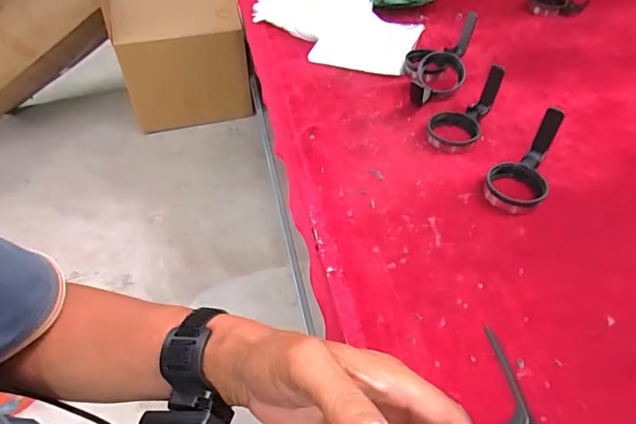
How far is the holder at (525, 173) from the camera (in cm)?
54.3
